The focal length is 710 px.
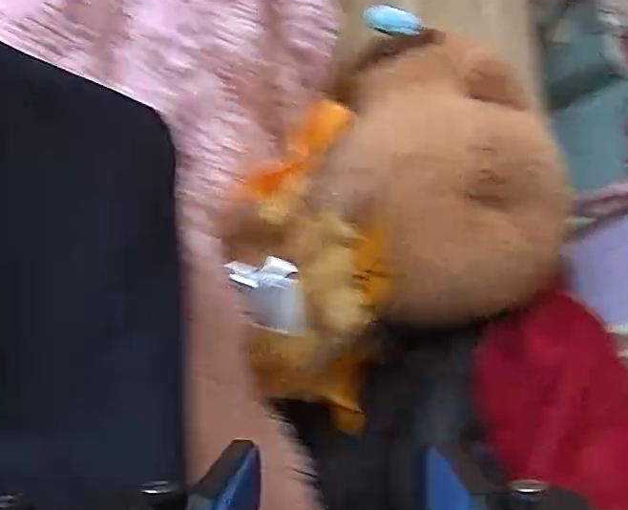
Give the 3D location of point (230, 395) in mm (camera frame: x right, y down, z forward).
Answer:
(-32, 53, 268)

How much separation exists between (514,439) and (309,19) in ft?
0.889

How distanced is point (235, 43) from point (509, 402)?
0.859 ft

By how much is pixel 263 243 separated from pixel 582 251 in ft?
4.977

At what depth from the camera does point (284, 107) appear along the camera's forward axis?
0.335 meters

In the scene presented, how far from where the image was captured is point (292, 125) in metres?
0.339

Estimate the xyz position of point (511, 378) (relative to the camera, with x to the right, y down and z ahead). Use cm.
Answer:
(12.1, 7.6, 42.4)

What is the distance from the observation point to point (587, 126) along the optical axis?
1811 mm

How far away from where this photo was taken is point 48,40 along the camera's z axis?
9.56 inches

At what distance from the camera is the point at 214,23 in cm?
30.7

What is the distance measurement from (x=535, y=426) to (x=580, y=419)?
33 mm

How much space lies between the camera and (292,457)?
0.282 metres

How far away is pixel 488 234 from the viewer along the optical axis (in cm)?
40.6

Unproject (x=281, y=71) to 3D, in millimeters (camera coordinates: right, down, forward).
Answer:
(-16, -89, 338)

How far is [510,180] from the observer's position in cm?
40.2

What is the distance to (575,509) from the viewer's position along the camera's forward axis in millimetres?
92
